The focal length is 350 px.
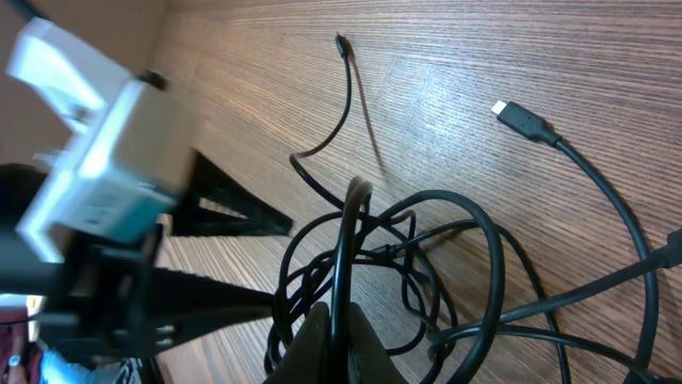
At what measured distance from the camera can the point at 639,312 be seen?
145 mm

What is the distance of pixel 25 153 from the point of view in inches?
24.74

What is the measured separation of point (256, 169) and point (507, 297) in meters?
0.27

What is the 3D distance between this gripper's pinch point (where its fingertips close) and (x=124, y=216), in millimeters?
82

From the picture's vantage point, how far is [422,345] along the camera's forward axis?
209 millimetres

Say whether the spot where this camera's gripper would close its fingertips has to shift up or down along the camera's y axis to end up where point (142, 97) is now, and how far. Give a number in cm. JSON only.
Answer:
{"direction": "up", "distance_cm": 6.6}

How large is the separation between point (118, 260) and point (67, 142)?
0.68m

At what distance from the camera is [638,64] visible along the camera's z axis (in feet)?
0.52

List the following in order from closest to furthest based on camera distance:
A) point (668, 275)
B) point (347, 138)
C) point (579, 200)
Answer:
point (668, 275)
point (579, 200)
point (347, 138)

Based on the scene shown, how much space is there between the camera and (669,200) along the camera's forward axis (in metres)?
0.14

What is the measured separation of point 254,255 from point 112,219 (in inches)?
9.12

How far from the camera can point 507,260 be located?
0.18 m

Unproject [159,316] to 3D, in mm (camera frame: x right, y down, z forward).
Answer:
(-71, 50, 136)

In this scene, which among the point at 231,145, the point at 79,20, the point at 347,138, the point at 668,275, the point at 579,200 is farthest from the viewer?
the point at 79,20

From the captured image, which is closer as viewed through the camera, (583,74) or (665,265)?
(665,265)

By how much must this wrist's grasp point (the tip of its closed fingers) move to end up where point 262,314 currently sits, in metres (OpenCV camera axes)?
(-0.037, 0.026, 0.075)

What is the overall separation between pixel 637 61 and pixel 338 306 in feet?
0.60

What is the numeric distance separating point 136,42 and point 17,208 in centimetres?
65.7

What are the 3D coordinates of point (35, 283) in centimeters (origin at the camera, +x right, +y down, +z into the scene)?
(-12.3, 3.7, 13.9)

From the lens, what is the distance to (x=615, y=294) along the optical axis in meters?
0.15

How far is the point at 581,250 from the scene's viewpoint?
0.16 meters

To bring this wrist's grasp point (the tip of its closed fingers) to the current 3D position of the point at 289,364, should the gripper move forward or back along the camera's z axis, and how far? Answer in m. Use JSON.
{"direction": "back", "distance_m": 0.034}

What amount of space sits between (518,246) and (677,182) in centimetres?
6.8

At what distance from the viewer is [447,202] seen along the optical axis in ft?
0.70

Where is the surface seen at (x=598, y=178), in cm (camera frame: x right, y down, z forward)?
(12.2, -0.6, 16.0)

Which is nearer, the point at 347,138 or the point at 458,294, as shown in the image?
the point at 458,294

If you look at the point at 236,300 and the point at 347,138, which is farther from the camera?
the point at 347,138
